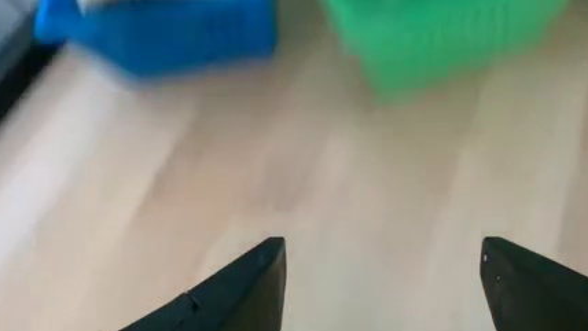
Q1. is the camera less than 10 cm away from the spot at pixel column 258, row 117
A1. no

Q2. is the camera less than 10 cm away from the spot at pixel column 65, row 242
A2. no

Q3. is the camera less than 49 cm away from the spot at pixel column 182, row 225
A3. yes

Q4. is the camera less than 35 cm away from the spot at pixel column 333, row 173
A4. yes

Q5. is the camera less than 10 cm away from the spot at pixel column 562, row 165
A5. no

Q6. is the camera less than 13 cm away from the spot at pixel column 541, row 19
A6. no

